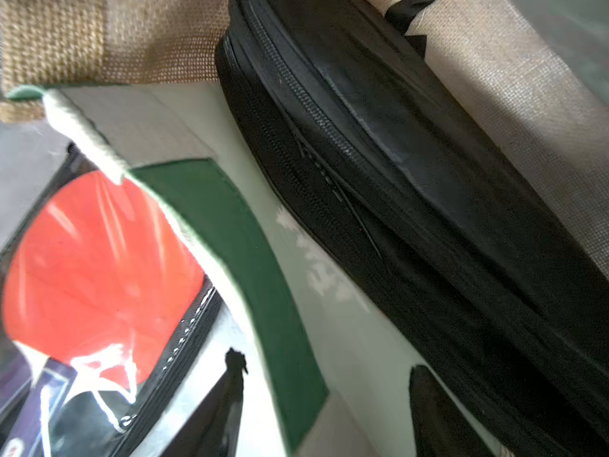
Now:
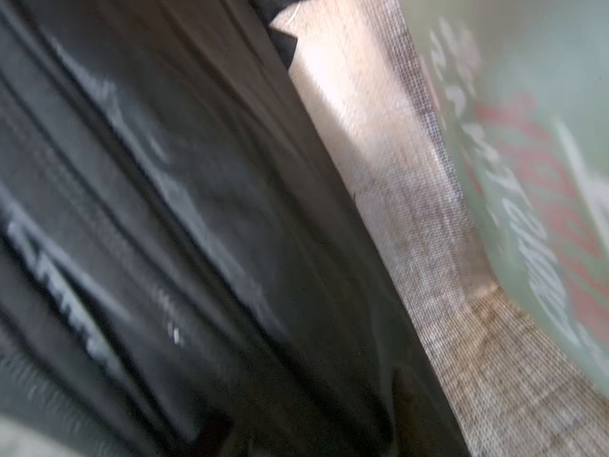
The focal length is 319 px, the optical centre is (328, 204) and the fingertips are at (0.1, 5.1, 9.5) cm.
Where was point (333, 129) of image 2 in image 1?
[470, 93]
